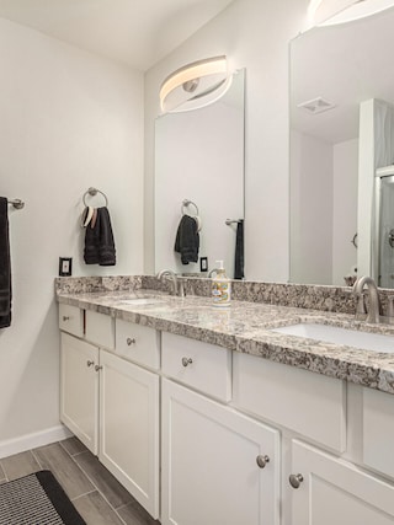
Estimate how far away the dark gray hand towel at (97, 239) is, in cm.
220.9
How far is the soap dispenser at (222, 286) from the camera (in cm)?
158.4
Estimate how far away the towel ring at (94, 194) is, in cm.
225.2
